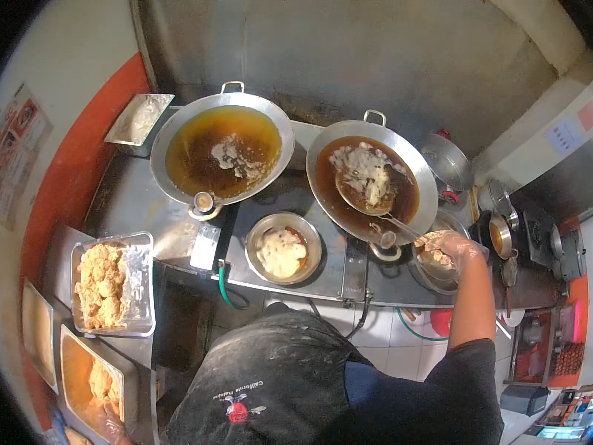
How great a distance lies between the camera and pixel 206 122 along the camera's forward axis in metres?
0.715

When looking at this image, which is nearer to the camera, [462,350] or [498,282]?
[462,350]

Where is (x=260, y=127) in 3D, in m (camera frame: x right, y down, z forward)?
(-0.132, -0.334, 0.744)

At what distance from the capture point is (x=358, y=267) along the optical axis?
762mm

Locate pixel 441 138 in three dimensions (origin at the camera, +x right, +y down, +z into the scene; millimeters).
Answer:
(758, -452, 964)

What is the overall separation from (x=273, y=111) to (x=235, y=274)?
59.1 cm

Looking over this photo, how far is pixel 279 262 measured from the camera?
0.796 m

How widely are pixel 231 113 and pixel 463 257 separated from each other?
2.792ft

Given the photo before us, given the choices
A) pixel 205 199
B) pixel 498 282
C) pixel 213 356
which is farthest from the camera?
pixel 498 282

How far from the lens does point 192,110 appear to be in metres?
0.716

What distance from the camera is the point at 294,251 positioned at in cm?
82.5

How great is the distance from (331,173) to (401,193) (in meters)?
0.262

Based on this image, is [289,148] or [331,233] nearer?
[289,148]

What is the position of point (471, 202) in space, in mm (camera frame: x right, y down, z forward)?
(1031, -121, 1050)

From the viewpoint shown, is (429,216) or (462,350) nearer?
(462,350)

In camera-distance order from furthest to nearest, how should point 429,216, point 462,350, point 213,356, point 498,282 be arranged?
point 498,282 → point 429,216 → point 213,356 → point 462,350

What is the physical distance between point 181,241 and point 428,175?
95.4 cm

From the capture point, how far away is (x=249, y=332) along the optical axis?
408 millimetres

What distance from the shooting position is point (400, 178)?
76.1 centimetres

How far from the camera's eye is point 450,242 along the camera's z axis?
427mm

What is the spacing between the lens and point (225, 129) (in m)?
0.720

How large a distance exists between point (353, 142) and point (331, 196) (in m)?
0.259

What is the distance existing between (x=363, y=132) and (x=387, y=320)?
4.090 feet
